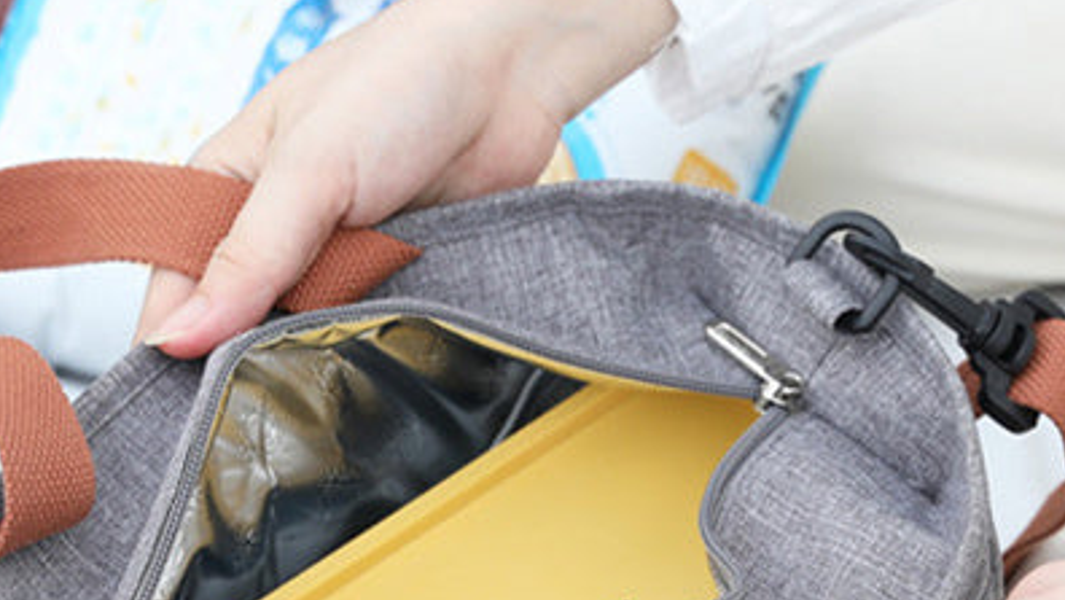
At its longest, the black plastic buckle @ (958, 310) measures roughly 0.065 m.
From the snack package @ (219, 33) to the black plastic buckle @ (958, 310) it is 0.342 m.
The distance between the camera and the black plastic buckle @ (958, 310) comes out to 0.824 m.
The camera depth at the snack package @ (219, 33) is 1.094 m.
